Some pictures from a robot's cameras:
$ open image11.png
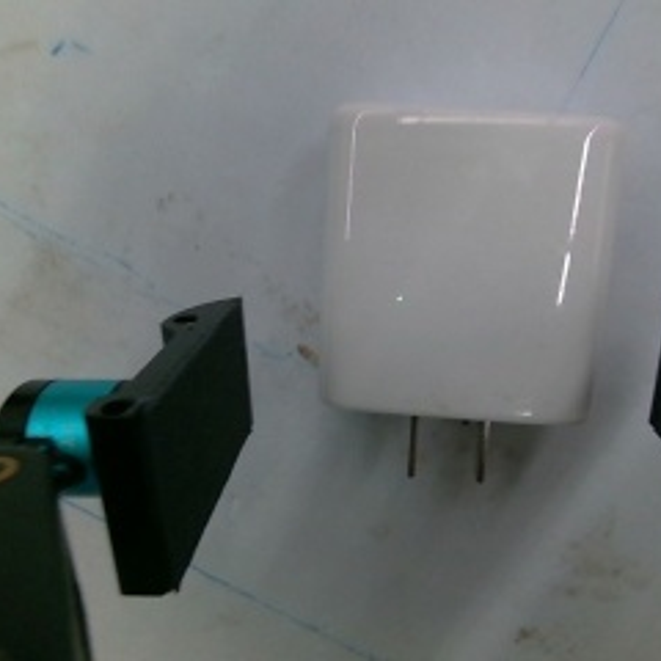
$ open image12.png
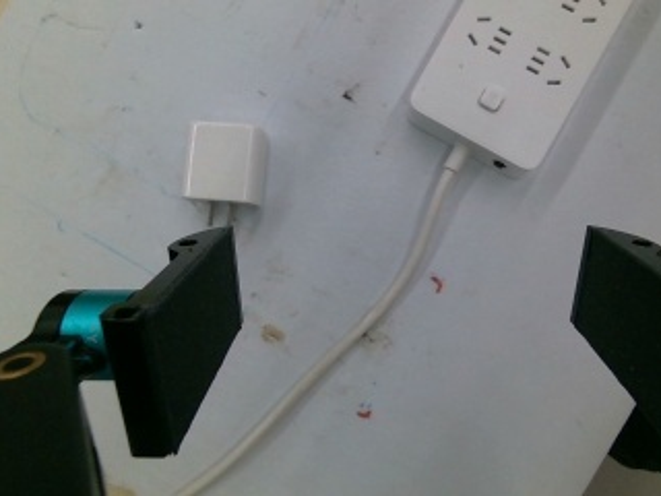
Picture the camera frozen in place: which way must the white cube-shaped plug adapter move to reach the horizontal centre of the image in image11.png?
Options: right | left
left
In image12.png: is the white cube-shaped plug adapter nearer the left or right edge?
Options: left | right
left
